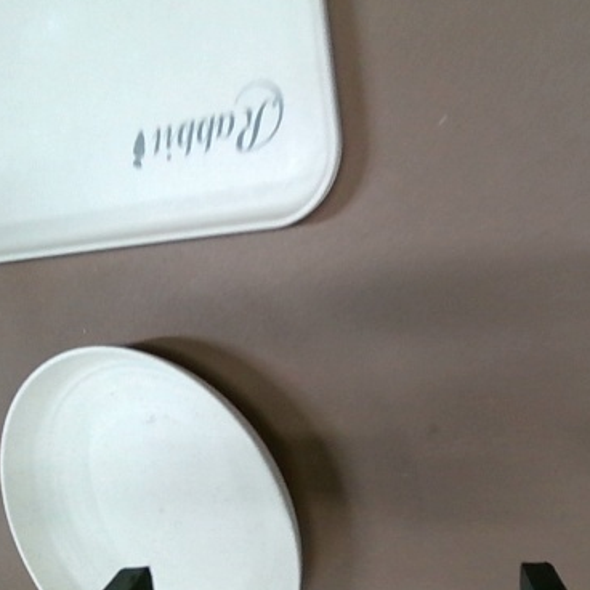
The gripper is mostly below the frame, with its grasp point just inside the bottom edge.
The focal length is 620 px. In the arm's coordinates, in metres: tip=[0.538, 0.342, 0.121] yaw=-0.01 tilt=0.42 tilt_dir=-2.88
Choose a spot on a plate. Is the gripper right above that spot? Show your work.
Plate: pixel (135, 468)
Spot straight below the gripper: (461, 429)
Offset right in the picture ~ -0.187 m
Offset up in the picture ~ -0.048 m
Picture right, in the arm's axes = (cos(yaw), sin(yaw)) = (cos(-0.01), sin(-0.01)) = (1.000, -0.010)
Picture up, in the arm's axes = (-sin(yaw), cos(yaw)) = (0.010, 1.000)
Move = offset right * picture right + offset up * picture up = -0.187 * (1.000, -0.010) + (-0.048) * (0.010, 1.000) = (-0.187, -0.046) m
New position = tip + move = (0.538, 0.342) + (-0.187, -0.046) = (0.351, 0.296) m
Length of the move = sqrt((-0.187)**2 + (-0.046)**2) = 0.193 m
Lined up (within 0.02 m)? 0.193 >= 0.02, so no
